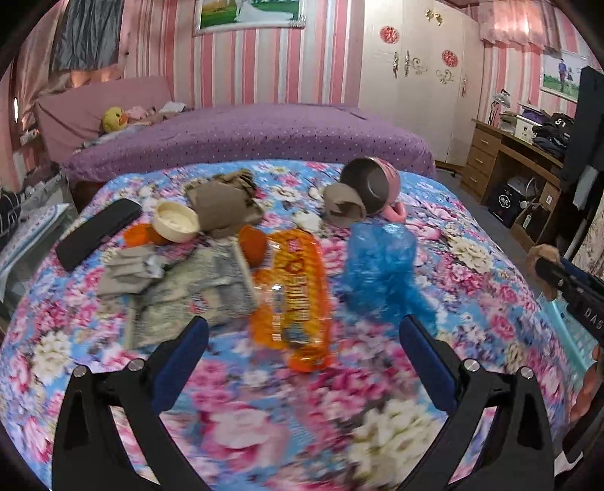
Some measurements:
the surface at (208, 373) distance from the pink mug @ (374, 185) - 0.275 m
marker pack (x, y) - no marker pack in this image
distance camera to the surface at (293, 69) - 2.150 m
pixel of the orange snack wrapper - (298, 291)
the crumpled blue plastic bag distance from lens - 0.160 m
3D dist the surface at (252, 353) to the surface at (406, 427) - 0.121 m
